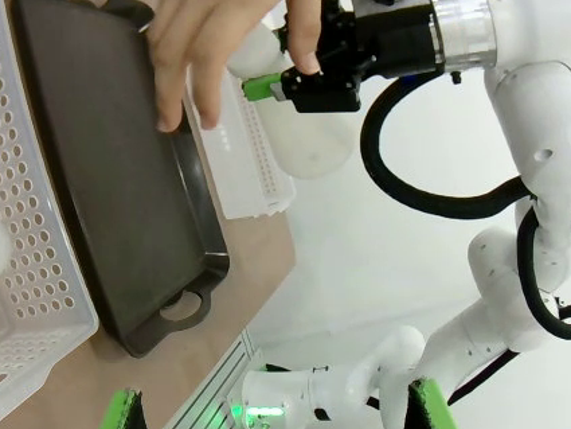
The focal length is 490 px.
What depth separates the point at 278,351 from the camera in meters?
1.960

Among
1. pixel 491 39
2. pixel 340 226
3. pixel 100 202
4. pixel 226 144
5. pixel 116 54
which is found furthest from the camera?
pixel 340 226

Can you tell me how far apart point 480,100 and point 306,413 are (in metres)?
1.158

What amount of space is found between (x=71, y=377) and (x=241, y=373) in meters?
0.726

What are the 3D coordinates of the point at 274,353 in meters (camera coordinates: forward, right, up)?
(1.962, -0.042, -0.573)

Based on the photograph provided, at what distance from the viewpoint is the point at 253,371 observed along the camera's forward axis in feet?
3.491

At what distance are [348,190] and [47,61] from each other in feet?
4.633

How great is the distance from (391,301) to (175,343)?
4.581 ft

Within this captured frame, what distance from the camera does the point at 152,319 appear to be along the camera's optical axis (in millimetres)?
488

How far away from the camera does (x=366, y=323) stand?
6.069ft

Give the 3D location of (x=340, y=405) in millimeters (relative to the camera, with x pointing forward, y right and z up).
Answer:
(967, 120, -400)

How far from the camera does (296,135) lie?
50.0 cm

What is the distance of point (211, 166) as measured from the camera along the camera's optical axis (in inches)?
29.77

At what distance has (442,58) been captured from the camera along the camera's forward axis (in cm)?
38.3

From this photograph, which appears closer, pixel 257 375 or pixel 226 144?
pixel 226 144

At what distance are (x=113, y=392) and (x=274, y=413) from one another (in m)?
0.645

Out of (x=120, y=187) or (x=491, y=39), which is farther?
(x=120, y=187)

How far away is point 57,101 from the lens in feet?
1.382

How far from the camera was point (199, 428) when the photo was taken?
0.826 m

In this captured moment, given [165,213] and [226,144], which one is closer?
[165,213]

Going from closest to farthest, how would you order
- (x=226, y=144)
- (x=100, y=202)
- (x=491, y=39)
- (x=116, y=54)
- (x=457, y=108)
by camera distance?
(x=491, y=39)
(x=100, y=202)
(x=116, y=54)
(x=226, y=144)
(x=457, y=108)

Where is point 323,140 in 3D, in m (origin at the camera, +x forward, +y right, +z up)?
(0.504, 0.039, 0.077)

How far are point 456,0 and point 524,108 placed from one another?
10.9 cm
